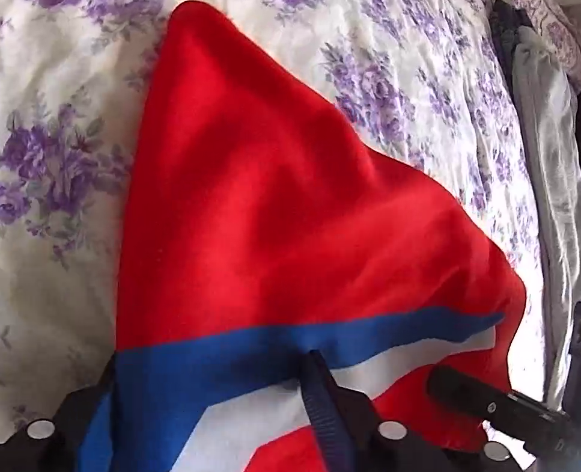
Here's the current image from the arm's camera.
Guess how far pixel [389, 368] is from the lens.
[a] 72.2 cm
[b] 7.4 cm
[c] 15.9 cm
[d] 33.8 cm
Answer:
c
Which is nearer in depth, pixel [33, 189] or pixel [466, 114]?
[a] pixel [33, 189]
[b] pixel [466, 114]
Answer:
a
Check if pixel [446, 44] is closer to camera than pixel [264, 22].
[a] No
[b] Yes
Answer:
a
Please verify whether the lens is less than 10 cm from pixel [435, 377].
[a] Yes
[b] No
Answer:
b
